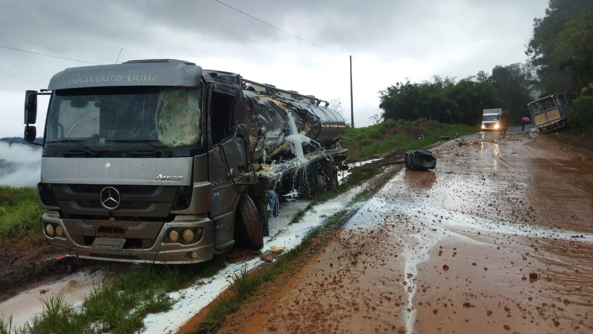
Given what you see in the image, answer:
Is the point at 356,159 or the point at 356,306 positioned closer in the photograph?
the point at 356,306

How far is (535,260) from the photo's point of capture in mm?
5043

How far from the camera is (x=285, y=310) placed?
3.85 metres

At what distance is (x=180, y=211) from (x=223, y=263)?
1.21 meters

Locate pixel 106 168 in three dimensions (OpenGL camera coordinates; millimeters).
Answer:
(-2212, -19, -4566)

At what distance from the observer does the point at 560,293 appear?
4012 mm

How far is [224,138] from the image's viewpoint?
5.38 meters

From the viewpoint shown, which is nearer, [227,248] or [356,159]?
[227,248]

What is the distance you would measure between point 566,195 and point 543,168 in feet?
17.0

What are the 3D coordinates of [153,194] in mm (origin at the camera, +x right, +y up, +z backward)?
(-1662, -319, -4551)

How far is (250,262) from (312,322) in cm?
210

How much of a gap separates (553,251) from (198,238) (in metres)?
4.76

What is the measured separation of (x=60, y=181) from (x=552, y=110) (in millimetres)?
34354

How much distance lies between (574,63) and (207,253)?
28458 mm

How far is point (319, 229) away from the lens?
23.2ft

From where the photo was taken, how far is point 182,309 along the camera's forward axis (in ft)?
13.6

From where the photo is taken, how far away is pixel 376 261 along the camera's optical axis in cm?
517

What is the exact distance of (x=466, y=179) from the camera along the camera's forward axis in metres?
11.8

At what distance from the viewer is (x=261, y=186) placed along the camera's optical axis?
6.22m

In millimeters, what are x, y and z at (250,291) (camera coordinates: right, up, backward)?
(-508, -1384, -4367)

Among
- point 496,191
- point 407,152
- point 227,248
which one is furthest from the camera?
point 407,152

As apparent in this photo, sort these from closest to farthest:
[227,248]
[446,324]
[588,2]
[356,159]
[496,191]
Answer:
[446,324], [227,248], [496,191], [356,159], [588,2]

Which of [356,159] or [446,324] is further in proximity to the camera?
[356,159]
